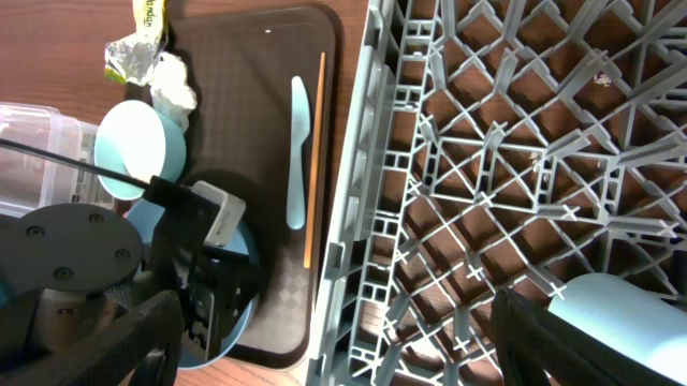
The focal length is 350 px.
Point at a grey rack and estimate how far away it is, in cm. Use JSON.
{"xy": [359, 354], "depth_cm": 35.4}
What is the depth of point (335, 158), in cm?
37.8
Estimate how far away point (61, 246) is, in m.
0.178
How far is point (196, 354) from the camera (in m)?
0.266
